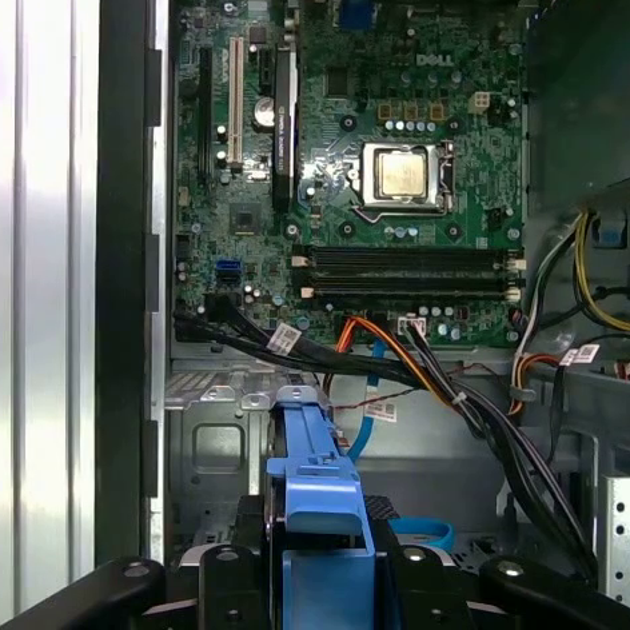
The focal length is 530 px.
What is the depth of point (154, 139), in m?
0.216
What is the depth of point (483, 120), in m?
0.375
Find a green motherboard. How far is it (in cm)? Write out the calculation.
Pixel: (350, 155)
Opposite edges: (346, 313), (351, 27)
Span in pixels = √((351 − 346)² + (313 − 27)²) = 286 px
Physical span ≈ 20.4 cm
Distance = focal length × physical span / span in pixels = 530 × 20.4 / 286 = 37.8 cm
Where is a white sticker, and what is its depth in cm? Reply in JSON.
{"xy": [284, 337], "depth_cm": 29.8}
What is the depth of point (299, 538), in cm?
12.4
